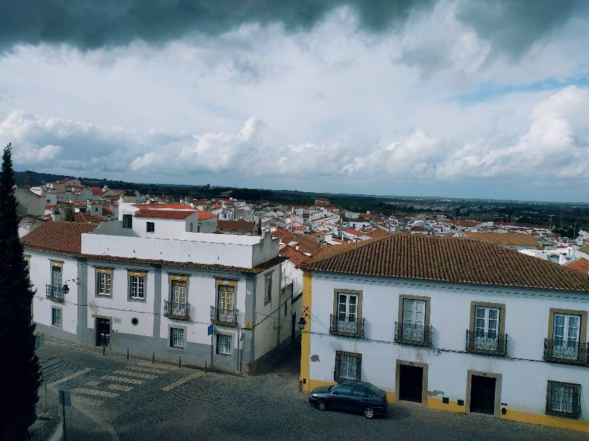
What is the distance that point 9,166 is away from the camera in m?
17.2

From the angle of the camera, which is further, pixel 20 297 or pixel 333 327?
pixel 333 327

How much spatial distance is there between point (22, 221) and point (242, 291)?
19.5 meters

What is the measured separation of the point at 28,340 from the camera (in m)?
16.8

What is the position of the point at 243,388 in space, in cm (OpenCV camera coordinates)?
(-243, 800, 2228)

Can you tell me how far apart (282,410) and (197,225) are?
15.2 m

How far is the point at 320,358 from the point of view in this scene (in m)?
21.8

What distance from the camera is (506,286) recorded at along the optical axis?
19.0 meters

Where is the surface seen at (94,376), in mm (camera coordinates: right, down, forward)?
(-9831, 7668, 23016)

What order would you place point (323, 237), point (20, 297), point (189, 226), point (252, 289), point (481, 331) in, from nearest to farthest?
point (20, 297), point (481, 331), point (252, 289), point (189, 226), point (323, 237)

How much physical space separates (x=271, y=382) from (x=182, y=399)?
4.55 m

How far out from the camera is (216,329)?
24.4 m

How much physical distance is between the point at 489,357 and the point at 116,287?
63.6ft

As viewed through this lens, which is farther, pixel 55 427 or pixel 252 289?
pixel 252 289

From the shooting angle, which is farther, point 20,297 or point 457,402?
point 457,402

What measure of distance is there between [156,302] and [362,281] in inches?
455

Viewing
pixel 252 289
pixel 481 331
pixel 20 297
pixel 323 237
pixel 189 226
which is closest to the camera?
pixel 20 297

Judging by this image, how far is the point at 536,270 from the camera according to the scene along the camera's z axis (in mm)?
20047

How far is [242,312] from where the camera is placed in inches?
936

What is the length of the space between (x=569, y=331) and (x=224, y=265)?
1571 cm

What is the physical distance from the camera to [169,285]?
25.1m

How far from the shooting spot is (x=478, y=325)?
19.8m

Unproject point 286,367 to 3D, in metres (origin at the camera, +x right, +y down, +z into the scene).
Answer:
(-0.46, 8.00, 25.45)
